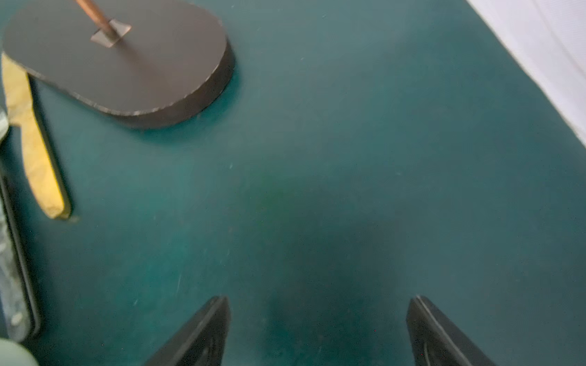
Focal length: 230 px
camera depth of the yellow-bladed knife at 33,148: 19.7 centimetres
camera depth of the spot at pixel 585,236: 14.0 centimetres
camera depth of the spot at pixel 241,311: 14.5 centimetres
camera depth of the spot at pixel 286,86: 21.1 centimetres
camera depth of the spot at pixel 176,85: 19.5 centimetres
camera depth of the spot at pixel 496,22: 21.1 centimetres
